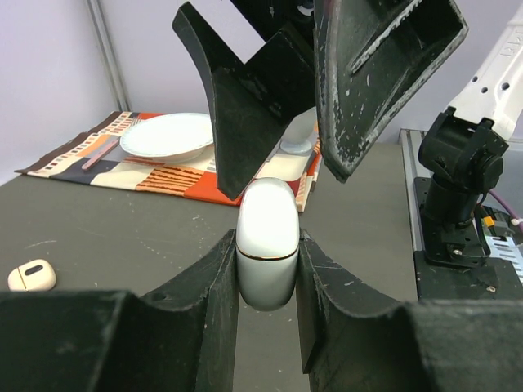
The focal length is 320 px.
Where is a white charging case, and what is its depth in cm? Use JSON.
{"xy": [267, 229], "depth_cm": 10.8}
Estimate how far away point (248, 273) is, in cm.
10.9
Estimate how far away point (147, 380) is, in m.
0.045
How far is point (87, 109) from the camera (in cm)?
77.2
